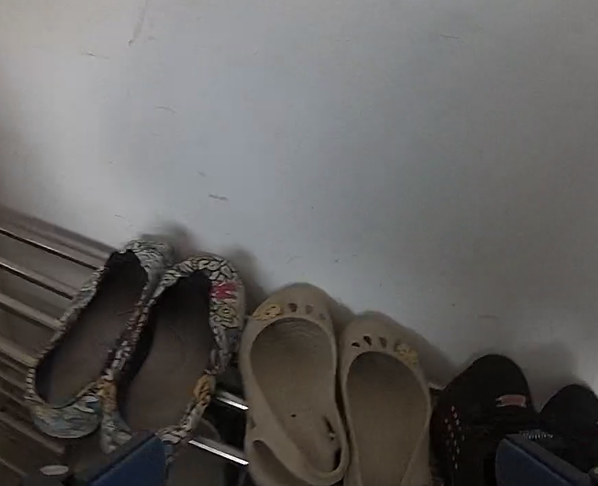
Along the camera's viewing axis, pixel <366, 425> is 44.1 cm out.
Pixel <191, 171> and pixel <415, 430> are 35.7 cm apart.
The camera is separated from pixel <191, 171> by 55.9 cm.
